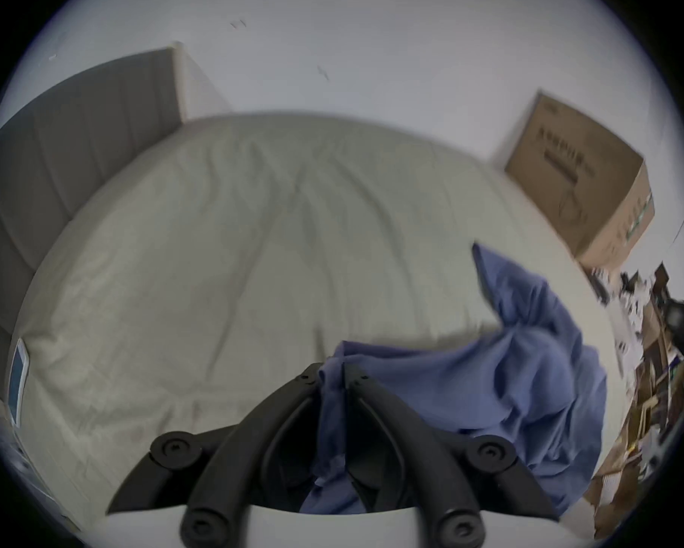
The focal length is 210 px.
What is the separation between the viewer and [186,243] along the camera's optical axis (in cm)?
20.6

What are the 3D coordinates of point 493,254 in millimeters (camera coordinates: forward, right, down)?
(292, 247, -32)

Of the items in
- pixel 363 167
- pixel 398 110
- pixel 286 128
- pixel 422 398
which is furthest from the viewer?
pixel 398 110

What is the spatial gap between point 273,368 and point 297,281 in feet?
0.279

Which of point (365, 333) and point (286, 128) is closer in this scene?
point (365, 333)

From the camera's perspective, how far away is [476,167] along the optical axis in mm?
621

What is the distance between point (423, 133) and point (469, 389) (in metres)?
0.928

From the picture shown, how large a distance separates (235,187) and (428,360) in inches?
13.01

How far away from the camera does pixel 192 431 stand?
107 mm

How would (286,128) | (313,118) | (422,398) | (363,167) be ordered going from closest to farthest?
(422,398)
(363,167)
(286,128)
(313,118)

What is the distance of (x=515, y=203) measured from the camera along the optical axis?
0.529 m

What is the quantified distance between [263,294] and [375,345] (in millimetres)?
111

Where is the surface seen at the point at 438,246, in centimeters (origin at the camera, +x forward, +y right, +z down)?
(27.9, 13.5, -3.8)

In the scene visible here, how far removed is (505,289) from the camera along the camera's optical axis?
246mm

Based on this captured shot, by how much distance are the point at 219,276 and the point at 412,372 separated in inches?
7.87

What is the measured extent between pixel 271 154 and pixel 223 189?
141mm

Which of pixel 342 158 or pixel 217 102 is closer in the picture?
pixel 342 158

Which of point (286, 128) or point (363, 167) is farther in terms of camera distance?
point (286, 128)

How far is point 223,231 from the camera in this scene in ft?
0.739

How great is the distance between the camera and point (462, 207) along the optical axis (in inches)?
14.70

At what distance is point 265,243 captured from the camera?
22.5 cm

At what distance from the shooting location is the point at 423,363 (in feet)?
0.547

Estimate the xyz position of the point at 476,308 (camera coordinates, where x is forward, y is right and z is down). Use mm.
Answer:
(228, 165, 42)
